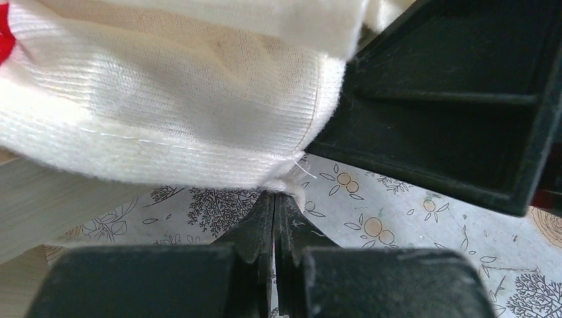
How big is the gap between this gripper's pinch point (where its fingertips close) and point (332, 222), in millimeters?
49

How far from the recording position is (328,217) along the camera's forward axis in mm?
181

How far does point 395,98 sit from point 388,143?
1.4 centimetres

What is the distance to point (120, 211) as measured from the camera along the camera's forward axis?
6.96 inches

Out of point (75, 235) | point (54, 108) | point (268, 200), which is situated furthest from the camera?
point (75, 235)

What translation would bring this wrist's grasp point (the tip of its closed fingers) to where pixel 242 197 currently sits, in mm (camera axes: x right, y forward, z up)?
(-24, 35, -4)

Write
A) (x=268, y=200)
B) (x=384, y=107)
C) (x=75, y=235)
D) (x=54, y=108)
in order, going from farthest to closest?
(x=75, y=235) > (x=268, y=200) > (x=384, y=107) > (x=54, y=108)

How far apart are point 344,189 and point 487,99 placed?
0.13 m

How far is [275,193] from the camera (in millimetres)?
132

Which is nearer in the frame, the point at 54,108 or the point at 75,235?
the point at 54,108

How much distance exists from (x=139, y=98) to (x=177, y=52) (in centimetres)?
1.4

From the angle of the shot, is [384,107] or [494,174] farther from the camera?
[384,107]

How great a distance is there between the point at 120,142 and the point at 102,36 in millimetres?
23

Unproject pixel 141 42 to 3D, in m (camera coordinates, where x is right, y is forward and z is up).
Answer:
(-0.032, 0.063, 0.027)

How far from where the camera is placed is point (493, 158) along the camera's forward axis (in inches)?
2.79

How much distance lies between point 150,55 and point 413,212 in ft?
0.58

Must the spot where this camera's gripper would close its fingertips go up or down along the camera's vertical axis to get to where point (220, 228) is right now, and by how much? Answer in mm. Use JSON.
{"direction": "down", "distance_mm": 22}

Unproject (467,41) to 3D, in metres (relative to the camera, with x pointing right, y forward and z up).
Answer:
(0.050, 0.076, 0.032)

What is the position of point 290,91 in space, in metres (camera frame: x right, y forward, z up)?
(0.002, 0.083, 0.021)

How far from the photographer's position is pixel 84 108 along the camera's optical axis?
6.2 centimetres

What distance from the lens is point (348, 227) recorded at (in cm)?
17.8

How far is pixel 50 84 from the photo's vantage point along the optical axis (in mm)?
61

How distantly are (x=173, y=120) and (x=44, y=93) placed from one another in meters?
0.03

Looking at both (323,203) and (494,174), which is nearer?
(494,174)

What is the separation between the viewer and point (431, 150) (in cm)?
8.0

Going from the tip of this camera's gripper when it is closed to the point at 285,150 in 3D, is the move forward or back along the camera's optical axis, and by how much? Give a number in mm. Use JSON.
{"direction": "back", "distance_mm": 55}

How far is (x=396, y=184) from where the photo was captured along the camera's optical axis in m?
0.19
